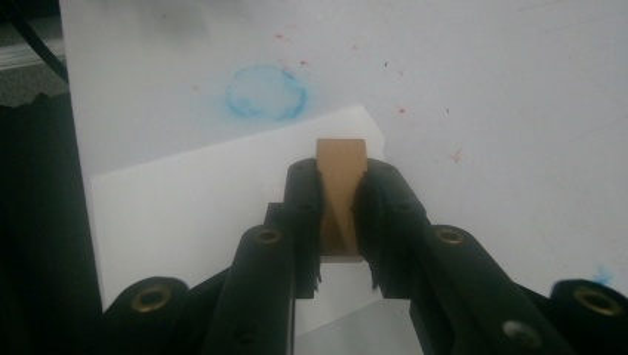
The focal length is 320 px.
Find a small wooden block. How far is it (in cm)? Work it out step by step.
Pixel: (341, 153)
Endpoints: (342, 139), (342, 255)
Size in pixels = 255 - 139 = 116 px
Physical size: about 3.5 cm
Distance = focal length * physical size / size in pixels = 320 * 3.5 / 116 = 9.7 cm
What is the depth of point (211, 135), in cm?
17.9
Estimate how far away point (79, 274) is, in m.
0.140
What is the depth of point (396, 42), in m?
0.234
